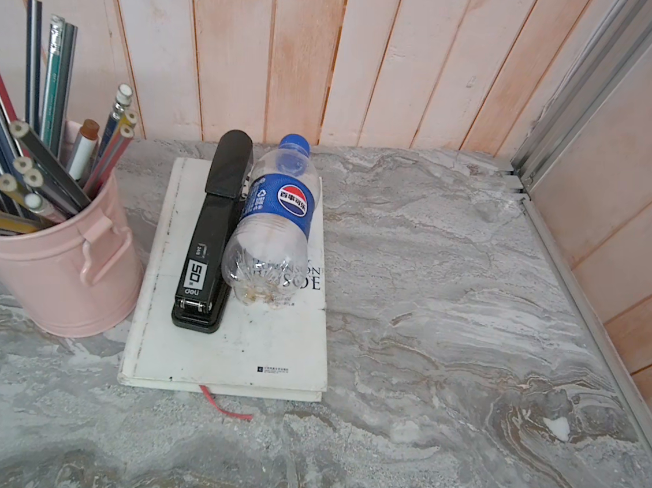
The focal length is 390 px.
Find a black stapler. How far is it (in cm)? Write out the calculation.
Pixel: (211, 234)
Edges: (192, 329), (245, 133)
Span in pixels = √((245 − 192)² + (329 − 133)²) = 203 px
Physical span ≈ 15.8 cm
Distance from the camera = focal length × physical span ÷ span in pixels = 390 × 15.8 ÷ 203 = 30.4 cm
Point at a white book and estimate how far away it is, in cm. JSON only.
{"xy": [245, 348], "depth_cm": 29.8}
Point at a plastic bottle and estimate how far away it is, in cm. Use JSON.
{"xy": [275, 222], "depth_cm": 28.8}
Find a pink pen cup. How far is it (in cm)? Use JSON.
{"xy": [64, 276], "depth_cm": 24.7}
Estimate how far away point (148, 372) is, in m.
0.279
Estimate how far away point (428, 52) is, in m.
0.406
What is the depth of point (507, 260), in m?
0.409
